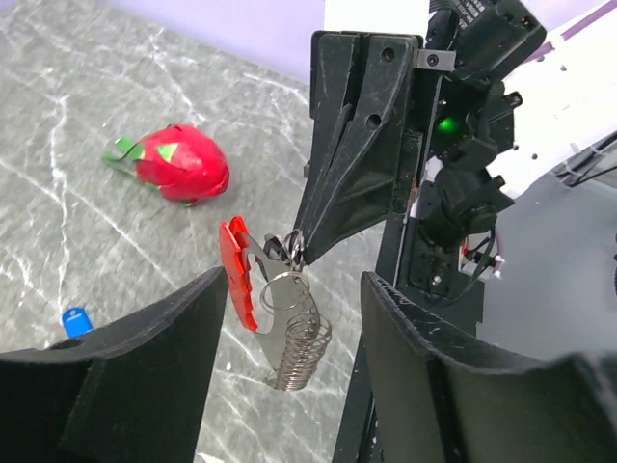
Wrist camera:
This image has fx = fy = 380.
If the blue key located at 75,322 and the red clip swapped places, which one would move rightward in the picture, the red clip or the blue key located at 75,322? The blue key.
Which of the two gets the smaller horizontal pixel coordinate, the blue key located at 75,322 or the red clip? The blue key.
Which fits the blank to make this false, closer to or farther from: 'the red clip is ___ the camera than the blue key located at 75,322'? Farther from.
